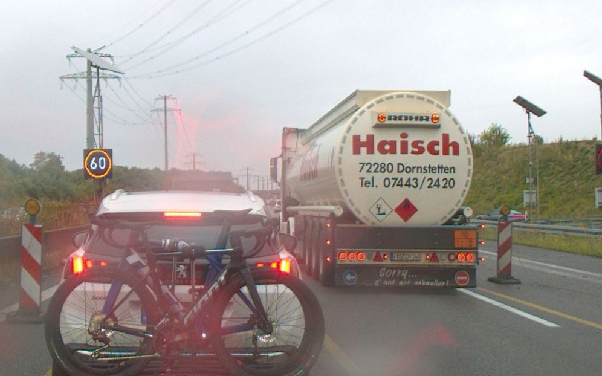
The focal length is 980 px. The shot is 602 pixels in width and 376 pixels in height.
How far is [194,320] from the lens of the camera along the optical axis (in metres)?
5.69

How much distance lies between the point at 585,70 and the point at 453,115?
23535 mm

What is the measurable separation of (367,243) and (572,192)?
62.4 metres

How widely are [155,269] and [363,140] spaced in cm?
1069

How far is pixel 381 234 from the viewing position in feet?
53.5

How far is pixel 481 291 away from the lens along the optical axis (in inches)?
676

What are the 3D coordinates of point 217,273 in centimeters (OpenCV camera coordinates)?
(-51, 50, 592)

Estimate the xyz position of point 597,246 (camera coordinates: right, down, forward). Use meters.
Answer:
(9.51, 1.82, 32.45)

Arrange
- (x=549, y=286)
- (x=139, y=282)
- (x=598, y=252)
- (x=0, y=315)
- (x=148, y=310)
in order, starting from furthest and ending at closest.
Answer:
1. (x=598, y=252)
2. (x=549, y=286)
3. (x=0, y=315)
4. (x=148, y=310)
5. (x=139, y=282)

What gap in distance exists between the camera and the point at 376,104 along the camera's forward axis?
16.5 meters

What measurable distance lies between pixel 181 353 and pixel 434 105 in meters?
11.5

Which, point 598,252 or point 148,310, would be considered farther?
point 598,252

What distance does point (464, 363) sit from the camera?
9652 mm

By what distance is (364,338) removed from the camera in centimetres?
1117

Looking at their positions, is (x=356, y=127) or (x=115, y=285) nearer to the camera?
(x=115, y=285)

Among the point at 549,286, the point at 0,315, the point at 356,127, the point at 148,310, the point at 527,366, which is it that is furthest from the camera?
the point at 549,286

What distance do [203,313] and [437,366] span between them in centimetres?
426

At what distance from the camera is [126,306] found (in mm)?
6033

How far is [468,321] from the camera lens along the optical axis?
1292 centimetres

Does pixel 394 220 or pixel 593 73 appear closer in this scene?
pixel 394 220

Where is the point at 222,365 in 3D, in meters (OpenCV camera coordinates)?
(-0.45, 0.98, 5.64)

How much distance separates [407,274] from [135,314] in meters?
10.5

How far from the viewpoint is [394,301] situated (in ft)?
52.0
